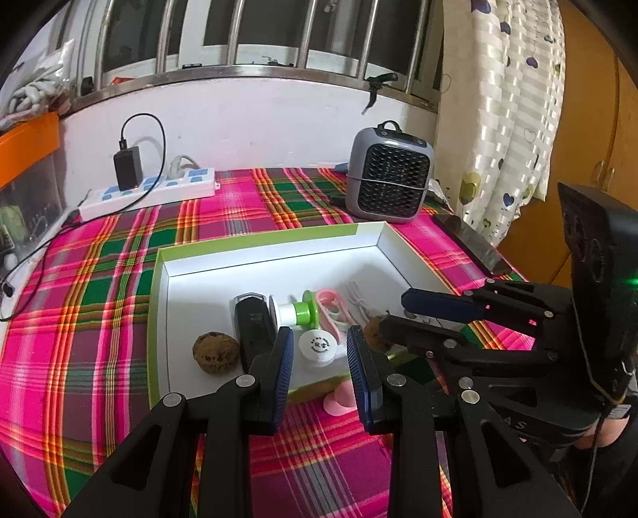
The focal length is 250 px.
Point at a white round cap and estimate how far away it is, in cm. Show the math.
Position in the image: (319, 347)
Edges: (302, 333), (334, 358)
Apparent size = sqrt((334 - 302)^2 + (358 - 333)^2) = 41 px
Physical size ≈ 2.8 cm
Depth = focal length * physical size / apparent size = 250 * 2.8 / 41 = 17.1 cm
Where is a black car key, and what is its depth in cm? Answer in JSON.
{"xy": [253, 323], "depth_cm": 16.4}
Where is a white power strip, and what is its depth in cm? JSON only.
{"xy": [155, 195], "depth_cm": 30.5}
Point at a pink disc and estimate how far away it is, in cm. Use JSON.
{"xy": [339, 401], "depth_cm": 12.9}
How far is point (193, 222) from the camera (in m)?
0.287
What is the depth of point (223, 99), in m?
0.350
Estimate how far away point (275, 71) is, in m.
0.348
